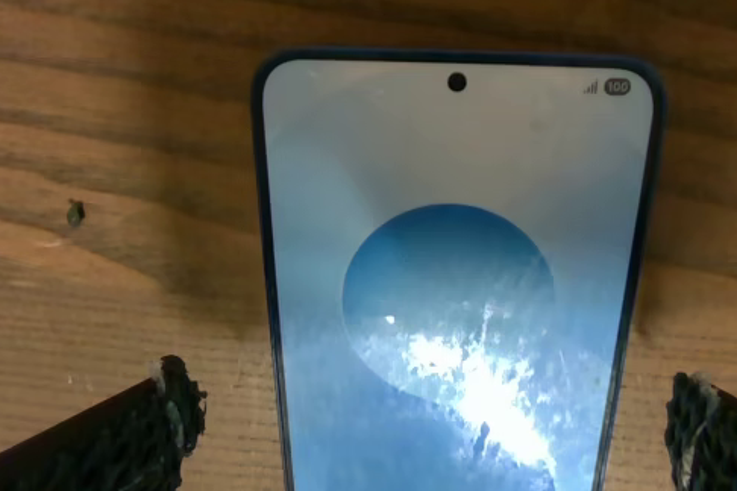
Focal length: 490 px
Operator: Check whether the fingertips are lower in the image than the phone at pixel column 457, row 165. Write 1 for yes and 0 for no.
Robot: 1
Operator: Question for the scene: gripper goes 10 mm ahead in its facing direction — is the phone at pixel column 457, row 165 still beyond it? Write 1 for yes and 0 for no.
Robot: 1
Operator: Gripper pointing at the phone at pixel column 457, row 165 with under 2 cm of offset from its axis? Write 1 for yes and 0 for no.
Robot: 0
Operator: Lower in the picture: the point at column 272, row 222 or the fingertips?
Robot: the fingertips
